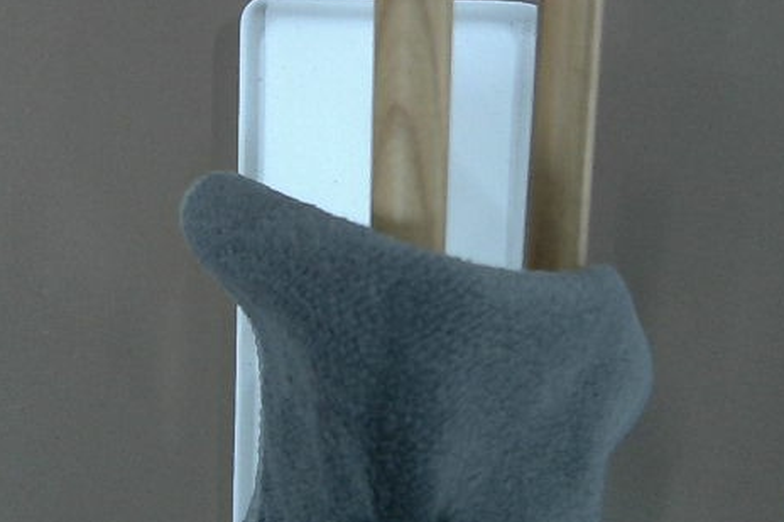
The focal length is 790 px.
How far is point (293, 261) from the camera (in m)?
0.142
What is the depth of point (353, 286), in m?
0.134
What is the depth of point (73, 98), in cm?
26.6
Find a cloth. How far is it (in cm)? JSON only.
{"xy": [450, 399], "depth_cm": 12.9}
